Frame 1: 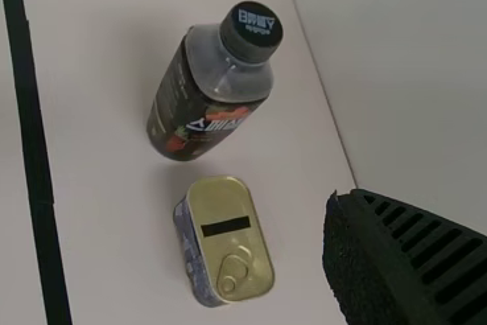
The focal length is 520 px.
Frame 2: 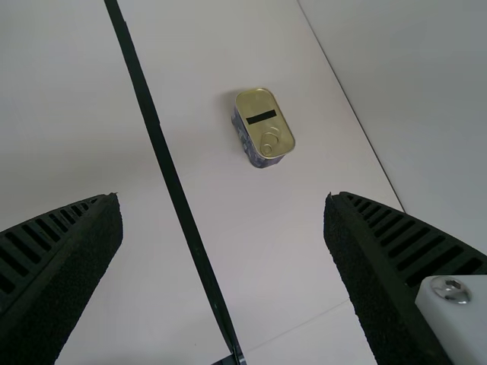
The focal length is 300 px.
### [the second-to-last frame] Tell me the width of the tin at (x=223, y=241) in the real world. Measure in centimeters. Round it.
7 centimeters

